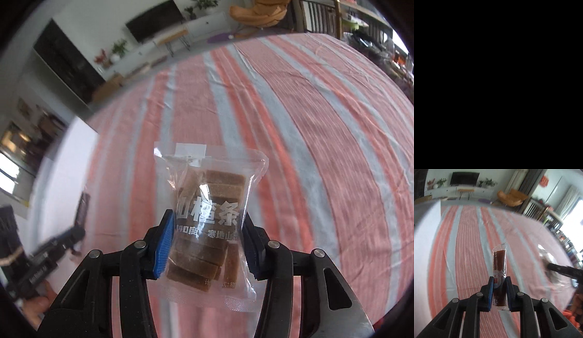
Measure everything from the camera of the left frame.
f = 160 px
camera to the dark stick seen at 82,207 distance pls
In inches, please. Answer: approximately 11.8 inches
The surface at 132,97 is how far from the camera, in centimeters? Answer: approximately 45.4 centimeters
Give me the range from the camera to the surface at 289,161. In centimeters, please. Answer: approximately 18.6 centimeters
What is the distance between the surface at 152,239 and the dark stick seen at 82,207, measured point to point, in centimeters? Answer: approximately 35.4 centimeters
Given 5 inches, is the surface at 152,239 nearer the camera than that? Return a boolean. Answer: true
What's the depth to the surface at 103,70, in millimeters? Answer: approximately 2219 millimeters
